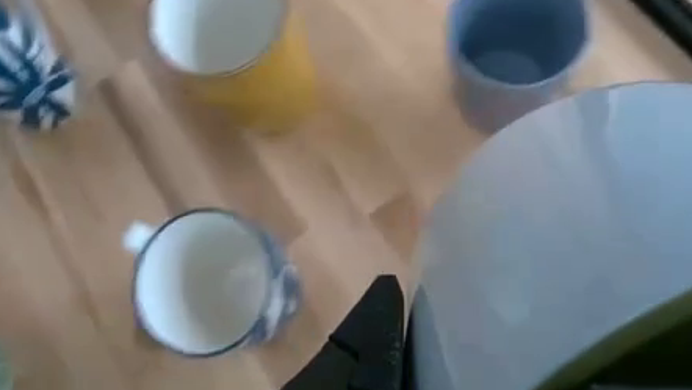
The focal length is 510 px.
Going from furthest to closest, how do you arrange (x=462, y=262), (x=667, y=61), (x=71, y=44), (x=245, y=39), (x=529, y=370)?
(x=71, y=44)
(x=667, y=61)
(x=245, y=39)
(x=462, y=262)
(x=529, y=370)

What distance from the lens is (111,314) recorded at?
1.356ft

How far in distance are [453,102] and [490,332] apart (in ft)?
1.192

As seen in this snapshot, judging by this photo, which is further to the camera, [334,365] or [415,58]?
[415,58]

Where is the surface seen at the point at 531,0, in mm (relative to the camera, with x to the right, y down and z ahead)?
(124, -129, 337)

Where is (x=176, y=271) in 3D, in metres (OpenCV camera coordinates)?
(-0.104, 0.047, 0.315)

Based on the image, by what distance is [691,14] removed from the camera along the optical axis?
38.4 cm

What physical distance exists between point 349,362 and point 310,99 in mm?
366

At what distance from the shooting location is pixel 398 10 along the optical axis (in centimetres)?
44.3

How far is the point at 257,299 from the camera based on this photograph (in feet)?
0.952

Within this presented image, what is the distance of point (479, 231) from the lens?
88 mm

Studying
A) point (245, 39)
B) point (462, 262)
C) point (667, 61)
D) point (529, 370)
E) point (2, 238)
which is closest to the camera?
point (529, 370)

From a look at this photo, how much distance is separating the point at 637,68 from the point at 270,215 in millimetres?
315

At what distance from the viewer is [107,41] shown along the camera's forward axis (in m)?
0.485

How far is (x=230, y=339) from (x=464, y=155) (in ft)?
0.736

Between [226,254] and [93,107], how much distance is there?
0.247 meters

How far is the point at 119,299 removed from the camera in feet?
1.362

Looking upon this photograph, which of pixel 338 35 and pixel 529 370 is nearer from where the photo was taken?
pixel 529 370

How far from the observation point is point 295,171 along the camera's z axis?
1.377ft

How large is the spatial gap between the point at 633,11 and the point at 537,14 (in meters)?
0.128

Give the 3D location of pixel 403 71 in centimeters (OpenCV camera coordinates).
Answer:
(4.8, -10.3, 42.8)

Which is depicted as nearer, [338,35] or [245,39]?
[245,39]

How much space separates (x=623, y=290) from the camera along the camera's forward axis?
5.9 centimetres
